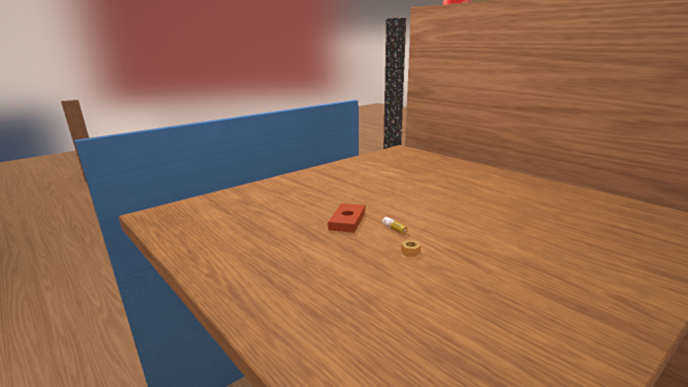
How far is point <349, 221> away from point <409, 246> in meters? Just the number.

0.12

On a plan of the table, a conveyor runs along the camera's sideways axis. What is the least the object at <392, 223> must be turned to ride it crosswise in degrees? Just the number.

33

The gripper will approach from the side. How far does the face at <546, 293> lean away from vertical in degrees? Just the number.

90

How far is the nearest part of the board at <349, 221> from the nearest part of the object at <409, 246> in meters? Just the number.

0.10

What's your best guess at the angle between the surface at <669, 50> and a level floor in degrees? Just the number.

90

